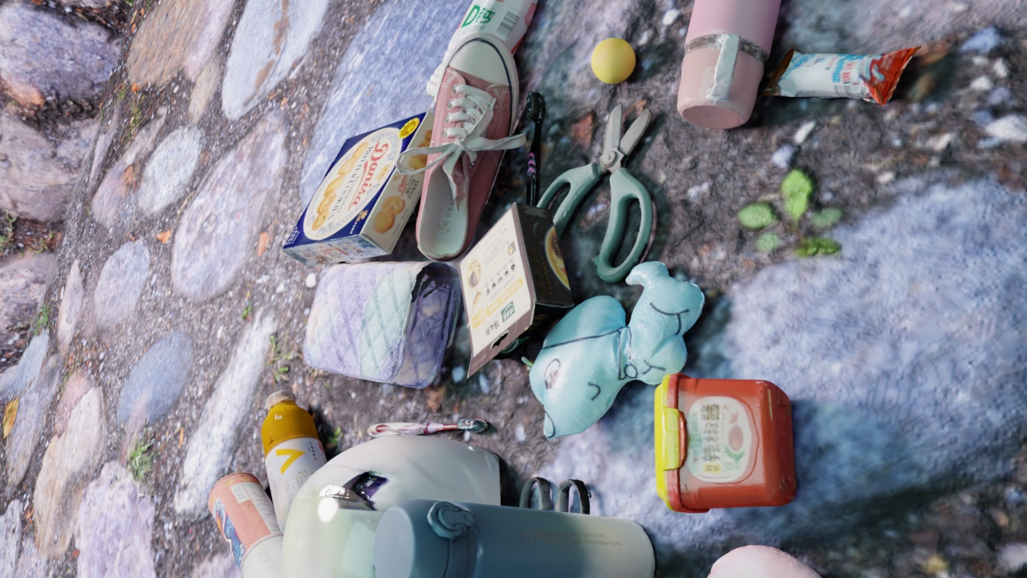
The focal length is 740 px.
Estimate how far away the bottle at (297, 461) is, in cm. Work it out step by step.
Edges: (288, 391), (282, 531)
True span across the view ~ 16.5 cm
Span in the image = sqrt((288 - 282)**2 + (531 - 391)**2) = 140 px
Depth = focal length * true span / span in the image = 740 * 16.5 / 140 = 87.2 cm
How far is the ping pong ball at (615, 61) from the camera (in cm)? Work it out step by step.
Edges: (612, 37), (612, 84)
True span across the view ~ 4.3 cm
Span in the image = 84 - 37 = 47 px
Depth = focal length * true span / span in the image = 740 * 4.3 / 47 = 67.7 cm
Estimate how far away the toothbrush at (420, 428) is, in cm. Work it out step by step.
Edges: (367, 430), (489, 425)
True span across the view ~ 12.7 cm
Span in the image = sqrt((489 - 367)**2 + (430 - 425)**2) = 122 px
Depth = focal length * true span / span in the image = 740 * 12.7 / 122 = 77.0 cm
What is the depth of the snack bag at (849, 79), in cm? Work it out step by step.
Edges: (763, 93), (918, 48)
True span across the view ~ 11.6 cm
Span in the image = sqrt((918 - 763)**2 + (93 - 48)**2) = 161 px
Depth = focal length * true span / span in the image = 740 * 11.6 / 161 = 53.3 cm
